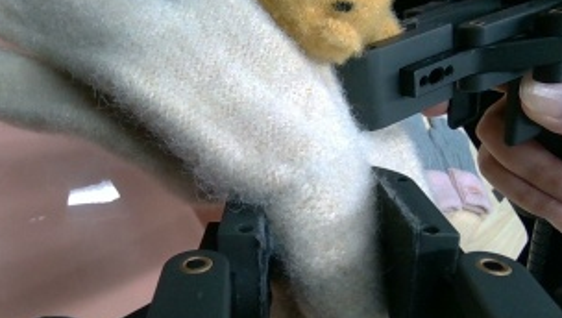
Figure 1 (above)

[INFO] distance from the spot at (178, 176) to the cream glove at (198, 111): 2.0 centimetres.
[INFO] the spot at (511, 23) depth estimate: 11.9 centimetres.
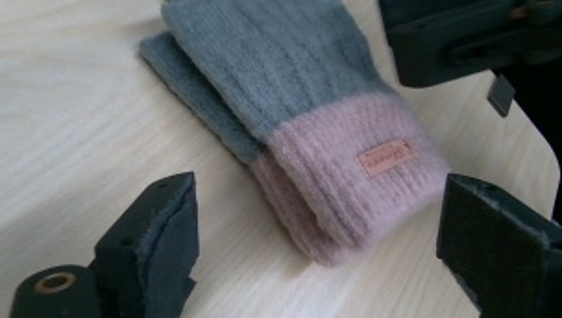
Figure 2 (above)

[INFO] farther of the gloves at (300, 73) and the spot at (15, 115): The gloves at (300, 73).
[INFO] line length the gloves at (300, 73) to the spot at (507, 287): 13.4 centimetres.
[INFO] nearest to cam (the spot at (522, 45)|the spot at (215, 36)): The spot at (522, 45).
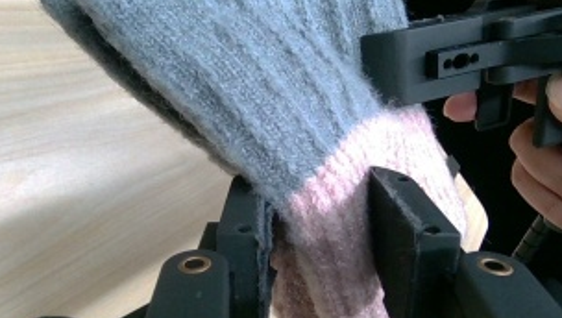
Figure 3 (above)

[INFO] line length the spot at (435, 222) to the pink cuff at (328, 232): 2.5 centimetres.
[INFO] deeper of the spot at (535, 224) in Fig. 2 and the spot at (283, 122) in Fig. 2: The spot at (283, 122) in Fig. 2.
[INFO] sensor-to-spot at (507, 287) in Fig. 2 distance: 7.5 centimetres.
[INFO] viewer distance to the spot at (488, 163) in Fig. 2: 27.0 centimetres.
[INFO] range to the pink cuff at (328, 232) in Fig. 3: 9.0 centimetres.
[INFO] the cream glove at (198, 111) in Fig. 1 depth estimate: 7.8 centimetres.
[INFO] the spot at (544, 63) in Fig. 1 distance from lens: 11.8 centimetres.
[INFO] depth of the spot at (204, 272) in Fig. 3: 6.5 centimetres.
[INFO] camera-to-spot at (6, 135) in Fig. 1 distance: 21.9 centimetres.
